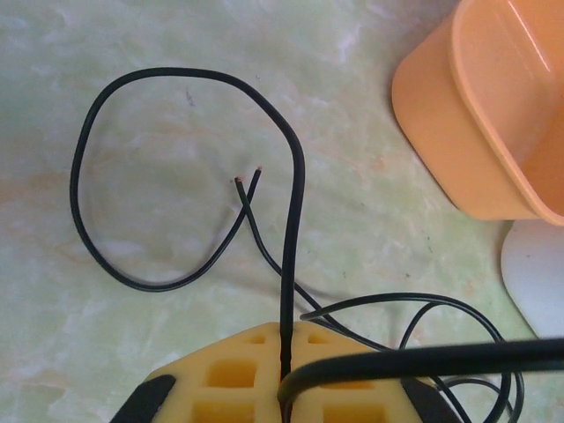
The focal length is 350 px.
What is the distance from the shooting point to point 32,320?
143 mm

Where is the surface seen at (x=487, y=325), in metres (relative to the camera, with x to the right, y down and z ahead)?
(0.157, 0.088, 0.262)

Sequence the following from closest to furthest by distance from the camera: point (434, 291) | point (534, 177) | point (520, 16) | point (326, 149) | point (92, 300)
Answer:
point (92, 300), point (326, 149), point (434, 291), point (534, 177), point (520, 16)

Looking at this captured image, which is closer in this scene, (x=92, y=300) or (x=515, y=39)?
(x=92, y=300)

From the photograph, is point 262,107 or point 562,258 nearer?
point 262,107

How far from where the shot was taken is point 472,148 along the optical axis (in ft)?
0.69

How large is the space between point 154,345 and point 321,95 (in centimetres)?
17.5

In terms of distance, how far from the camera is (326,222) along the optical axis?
0.703 ft

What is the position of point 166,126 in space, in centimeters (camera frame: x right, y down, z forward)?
(-6.0, -4.4, 17.9)

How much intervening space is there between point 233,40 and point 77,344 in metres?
0.18

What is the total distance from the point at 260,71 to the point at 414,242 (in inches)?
6.12

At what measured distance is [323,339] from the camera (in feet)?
0.26

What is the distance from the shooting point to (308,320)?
20.0 cm

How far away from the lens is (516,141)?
31.5 cm

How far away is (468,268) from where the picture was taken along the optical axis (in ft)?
0.88

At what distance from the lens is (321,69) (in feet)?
0.75

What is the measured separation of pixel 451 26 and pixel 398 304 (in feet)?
0.56
